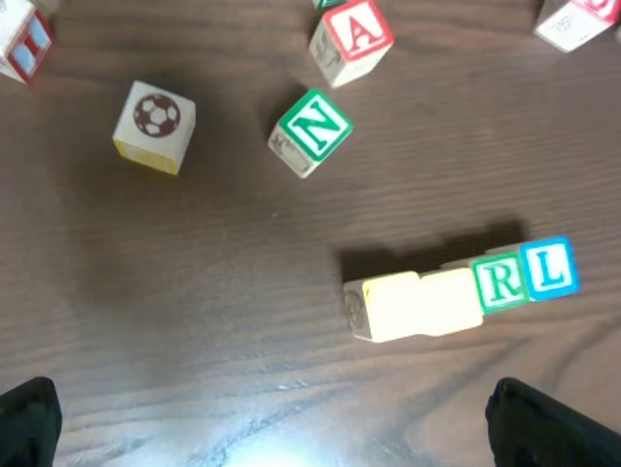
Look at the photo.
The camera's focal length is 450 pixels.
### Say the red-lettered block near (572, 21) is blown rightward. Does it drift toward the middle or the edge of the image?
the edge

### If something were placed exactly halfway between the red-lettered block near (572, 21) and the cube near (159, 115), would it appear to the right of the red-lettered block near (572, 21)?
no

### Would lifting the cube near (159, 115) straight up in the picture leave it on the left side of the image?
yes

